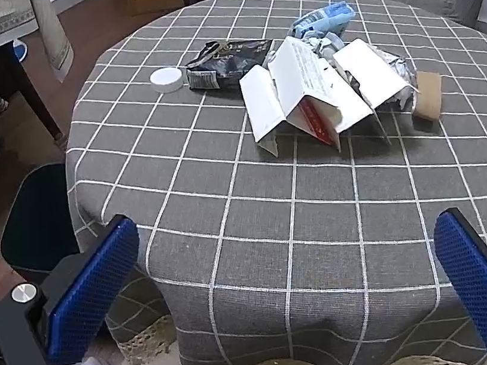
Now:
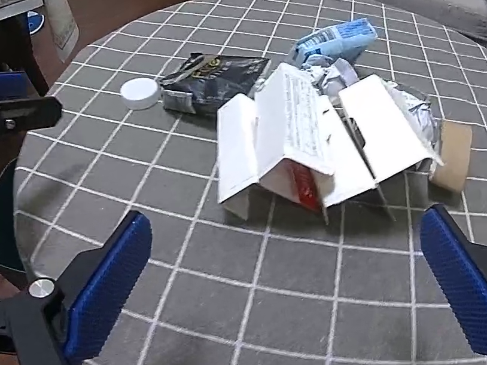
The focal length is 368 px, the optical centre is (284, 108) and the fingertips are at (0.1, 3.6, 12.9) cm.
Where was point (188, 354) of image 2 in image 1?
[253, 256]
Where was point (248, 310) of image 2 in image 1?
[293, 217]
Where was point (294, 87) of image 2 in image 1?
[300, 52]
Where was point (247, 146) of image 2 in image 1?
[271, 98]
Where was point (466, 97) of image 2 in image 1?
[434, 57]
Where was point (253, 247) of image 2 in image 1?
[287, 174]
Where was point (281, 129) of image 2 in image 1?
[298, 79]
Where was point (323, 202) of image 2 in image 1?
[335, 131]
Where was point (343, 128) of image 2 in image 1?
[341, 78]
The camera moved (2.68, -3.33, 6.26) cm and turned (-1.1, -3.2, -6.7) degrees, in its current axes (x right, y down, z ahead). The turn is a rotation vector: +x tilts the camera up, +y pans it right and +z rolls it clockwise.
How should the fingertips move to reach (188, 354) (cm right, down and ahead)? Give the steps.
Match in image 1: (253, 256)
Lens distortion: too large to triangulate
Depth ~ 13.3 cm
Right of the camera ~ -4.3 cm
Down from the camera ~ 11.0 cm
From the fingertips = (right, down, depth) - fingertips = (-4.3, 11.0, 13.3) - (0.1, 3.6, 12.9) = (-4.4, 7.4, 0.4) cm
Would the fingertips close on that exact spot? no
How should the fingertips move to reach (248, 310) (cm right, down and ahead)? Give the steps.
Match in image 1: (293, 217)
Lens distortion: too large to triangulate
Depth ~ 15.5 cm
Right of the camera ~ -1.7 cm
Down from the camera ~ 9.6 cm
From the fingertips = (right, down, depth) - fingertips = (-1.7, 9.6, 15.5) - (0.1, 3.6, 12.9) = (-1.8, 6.0, 2.6) cm
Would the fingertips close on that exact spot? no
